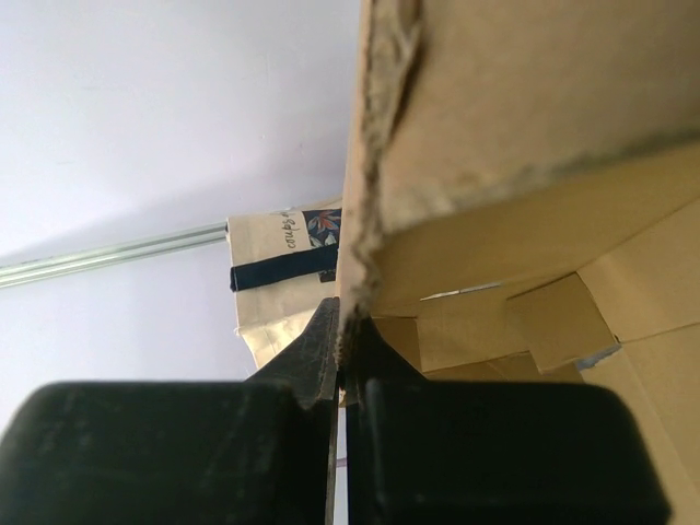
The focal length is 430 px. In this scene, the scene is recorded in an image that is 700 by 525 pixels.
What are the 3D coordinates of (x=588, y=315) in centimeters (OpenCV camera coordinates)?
(16.3, 3.7, 29.2)

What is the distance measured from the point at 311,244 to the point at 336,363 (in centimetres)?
47.1

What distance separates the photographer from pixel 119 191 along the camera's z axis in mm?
717

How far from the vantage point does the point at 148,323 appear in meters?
0.820

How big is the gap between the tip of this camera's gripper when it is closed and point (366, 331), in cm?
3.7

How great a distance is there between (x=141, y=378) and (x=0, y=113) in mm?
476

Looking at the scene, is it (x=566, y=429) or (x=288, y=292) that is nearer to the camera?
(x=566, y=429)

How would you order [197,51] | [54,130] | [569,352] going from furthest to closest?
[54,130] > [197,51] > [569,352]

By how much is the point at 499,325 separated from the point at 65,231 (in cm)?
78.1

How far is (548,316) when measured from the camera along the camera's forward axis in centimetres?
30.0

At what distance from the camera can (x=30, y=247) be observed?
2.552 ft

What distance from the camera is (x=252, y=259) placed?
535mm

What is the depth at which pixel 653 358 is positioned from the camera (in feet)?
0.841

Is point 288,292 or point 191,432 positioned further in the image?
point 288,292

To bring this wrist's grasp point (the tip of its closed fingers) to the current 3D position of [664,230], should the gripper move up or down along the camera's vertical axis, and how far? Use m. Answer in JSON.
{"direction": "up", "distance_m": 0.035}

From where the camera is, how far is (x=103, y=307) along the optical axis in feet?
2.696

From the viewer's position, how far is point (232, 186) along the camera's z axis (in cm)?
79.5

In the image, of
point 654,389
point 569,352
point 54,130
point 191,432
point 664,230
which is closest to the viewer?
point 191,432

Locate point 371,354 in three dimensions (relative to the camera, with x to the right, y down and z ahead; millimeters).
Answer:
(4, 21, 97)

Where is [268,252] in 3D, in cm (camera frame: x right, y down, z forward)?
(-10.6, -1.3, 54.5)

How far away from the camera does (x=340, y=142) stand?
0.769 meters

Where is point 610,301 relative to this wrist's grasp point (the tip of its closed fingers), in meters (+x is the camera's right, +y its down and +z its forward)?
(0.173, 0.008, 0.129)

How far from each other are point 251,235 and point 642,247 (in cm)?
43.8

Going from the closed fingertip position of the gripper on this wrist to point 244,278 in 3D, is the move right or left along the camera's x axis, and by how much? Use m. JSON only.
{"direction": "left", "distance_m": 0.127}

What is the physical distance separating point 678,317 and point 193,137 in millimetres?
638

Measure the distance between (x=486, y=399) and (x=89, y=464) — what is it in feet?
0.099

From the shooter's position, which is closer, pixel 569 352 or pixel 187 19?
pixel 569 352
